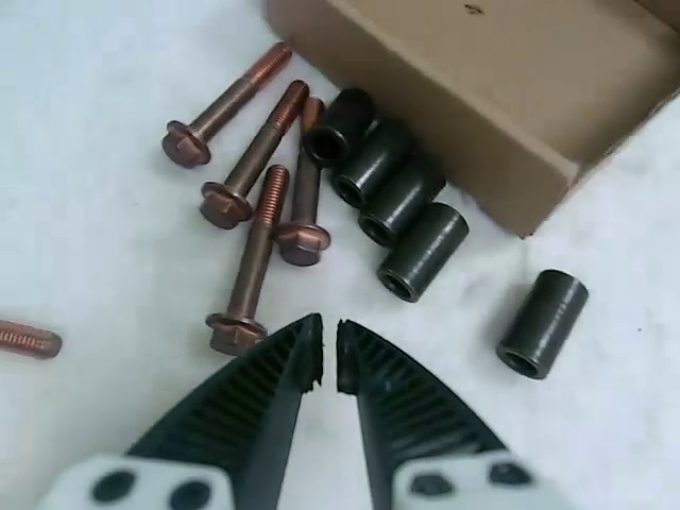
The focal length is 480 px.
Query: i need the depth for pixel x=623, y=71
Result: about 0.212 m
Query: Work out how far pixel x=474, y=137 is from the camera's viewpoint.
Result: about 0.161 m
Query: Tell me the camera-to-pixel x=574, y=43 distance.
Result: about 0.218 m
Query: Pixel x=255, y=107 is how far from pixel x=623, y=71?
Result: about 0.163 m
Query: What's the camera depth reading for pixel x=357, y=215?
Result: about 0.187 m
